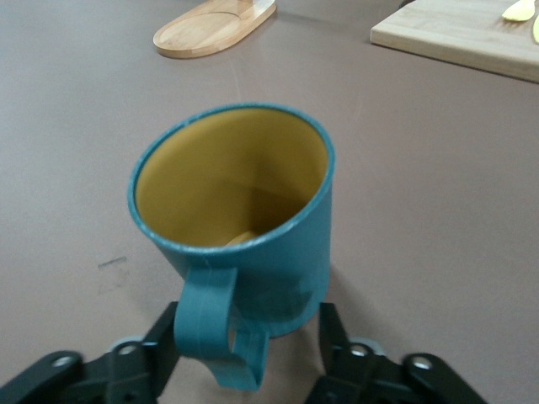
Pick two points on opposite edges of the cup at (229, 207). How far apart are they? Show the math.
Physical size ~ 12.7 cm
Endpoints: (221, 385), (234, 104)
Size in the image = sqrt((234 - 221)**2 + (385 - 104)**2) = 281 px
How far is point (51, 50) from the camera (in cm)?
52.3
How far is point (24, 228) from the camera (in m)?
0.262
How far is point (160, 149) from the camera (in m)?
0.145
